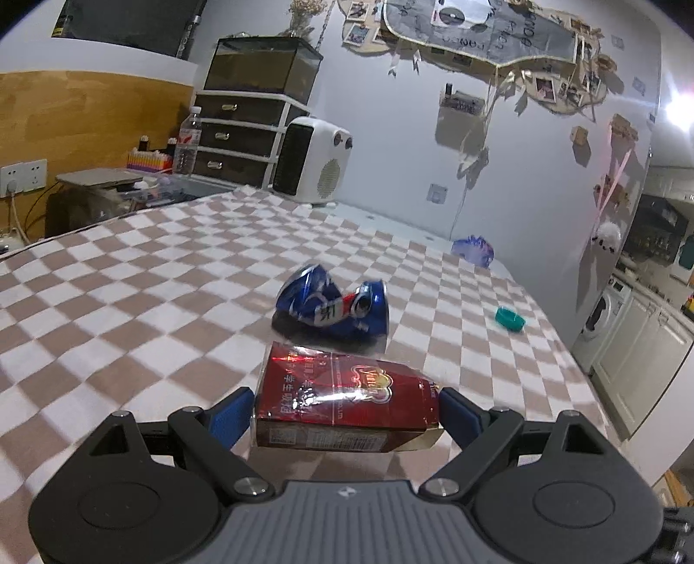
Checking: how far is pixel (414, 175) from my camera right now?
94 centimeters.
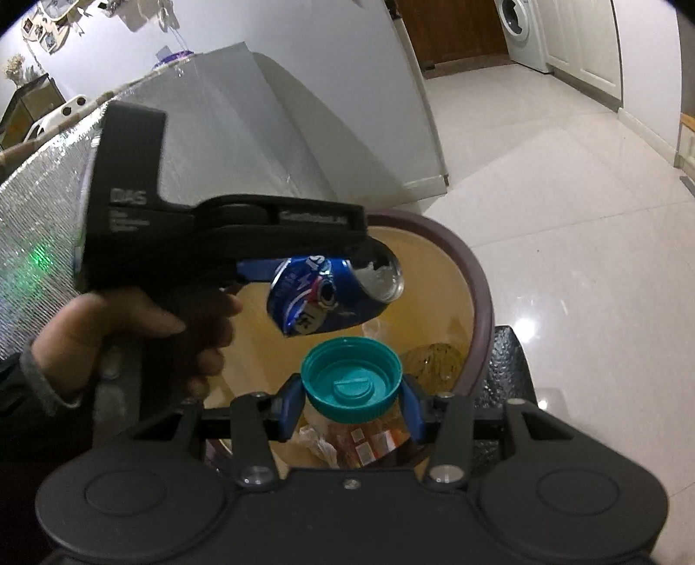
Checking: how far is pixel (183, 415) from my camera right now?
8 centimeters.
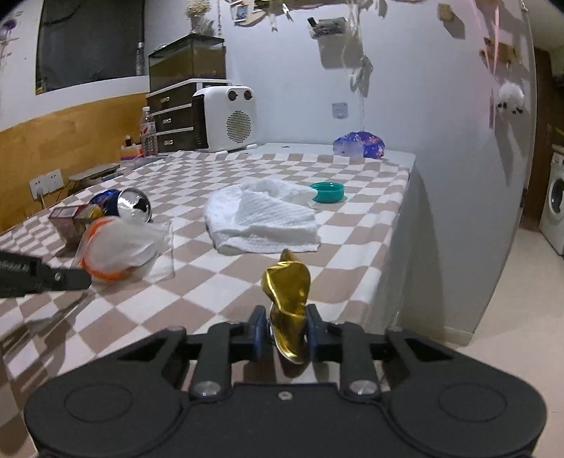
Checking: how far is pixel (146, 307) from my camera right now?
18 centimeters.
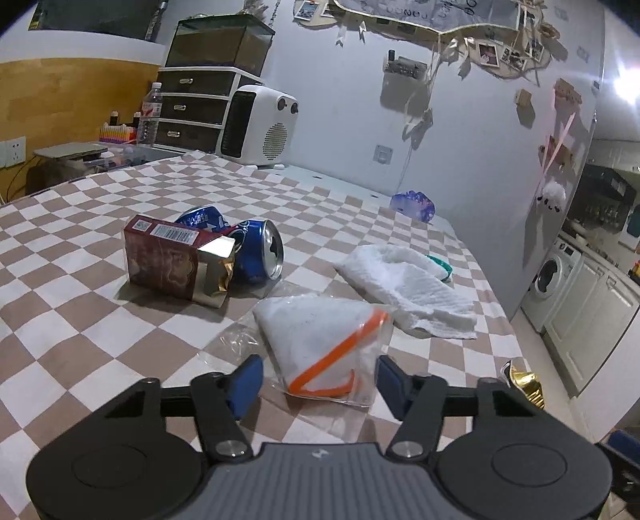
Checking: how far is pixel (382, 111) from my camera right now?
82 centimeters.
